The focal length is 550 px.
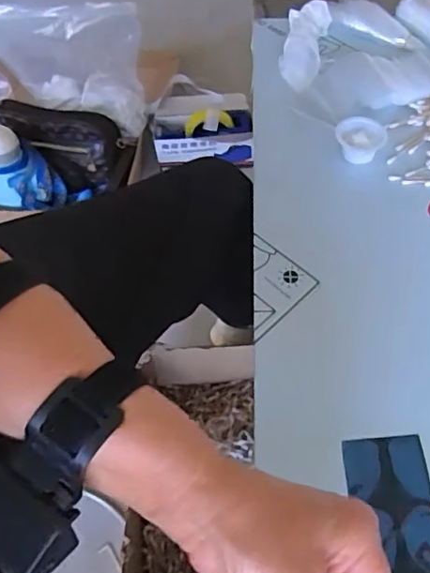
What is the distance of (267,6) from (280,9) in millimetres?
43

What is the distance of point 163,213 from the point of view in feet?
2.024

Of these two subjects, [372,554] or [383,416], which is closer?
[372,554]

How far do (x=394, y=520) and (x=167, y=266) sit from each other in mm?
377

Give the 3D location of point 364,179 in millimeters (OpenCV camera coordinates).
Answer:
(159, -114, 554)

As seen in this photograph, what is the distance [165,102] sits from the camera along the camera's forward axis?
1211 mm

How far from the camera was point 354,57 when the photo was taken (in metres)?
0.627

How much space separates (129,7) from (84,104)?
0.796 ft

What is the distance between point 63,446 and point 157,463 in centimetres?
4.4

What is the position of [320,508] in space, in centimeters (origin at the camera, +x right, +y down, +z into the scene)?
(5.3, 10.6, 27.0)

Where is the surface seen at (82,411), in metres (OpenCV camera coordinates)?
(-0.060, 0.057, 0.282)

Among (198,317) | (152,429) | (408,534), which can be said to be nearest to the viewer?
(152,429)

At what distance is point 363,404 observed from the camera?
42.5cm

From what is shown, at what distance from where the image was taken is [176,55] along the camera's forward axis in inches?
54.33

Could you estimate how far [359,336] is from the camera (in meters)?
0.457

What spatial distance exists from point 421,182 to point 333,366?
0.228 metres

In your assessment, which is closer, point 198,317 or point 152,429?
point 152,429

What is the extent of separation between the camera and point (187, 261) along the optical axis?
65.0 cm

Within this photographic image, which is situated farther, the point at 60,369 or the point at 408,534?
the point at 408,534

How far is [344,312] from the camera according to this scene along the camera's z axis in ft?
1.549

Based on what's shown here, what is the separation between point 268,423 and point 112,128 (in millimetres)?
824

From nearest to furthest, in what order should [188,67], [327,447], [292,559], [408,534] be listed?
[292,559] → [408,534] → [327,447] → [188,67]

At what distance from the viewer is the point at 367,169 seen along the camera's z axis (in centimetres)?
55.4
